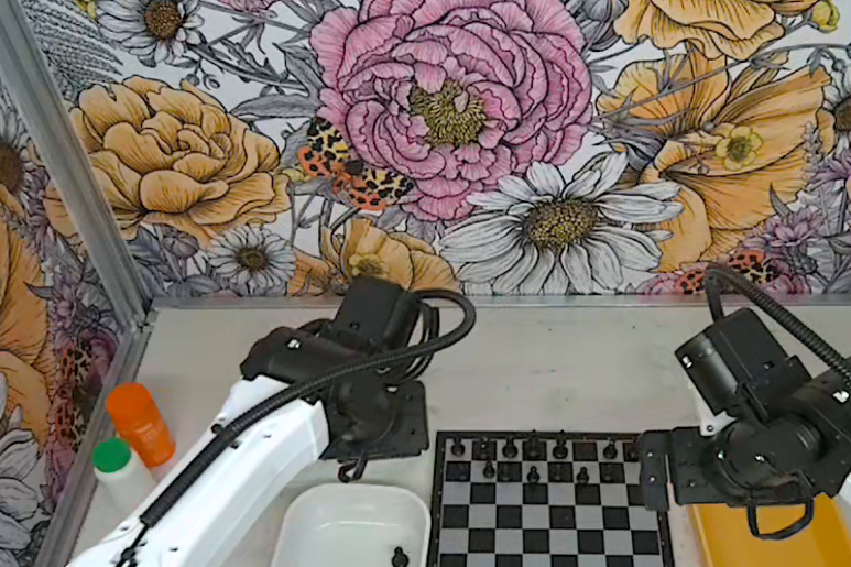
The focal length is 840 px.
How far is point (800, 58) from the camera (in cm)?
100.6
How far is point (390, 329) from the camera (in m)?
0.676
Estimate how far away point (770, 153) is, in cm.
110.5
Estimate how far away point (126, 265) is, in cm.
120.7
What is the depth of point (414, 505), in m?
0.954
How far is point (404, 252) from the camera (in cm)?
122.7
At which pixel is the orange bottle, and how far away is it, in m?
(137, 412), 0.994 m
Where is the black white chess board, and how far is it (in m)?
(533, 541), 0.981 m
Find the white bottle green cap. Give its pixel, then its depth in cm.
(120, 480), 95.0 cm
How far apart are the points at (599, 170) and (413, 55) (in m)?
0.288
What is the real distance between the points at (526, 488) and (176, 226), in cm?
62.6
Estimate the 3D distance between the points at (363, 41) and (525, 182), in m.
0.277
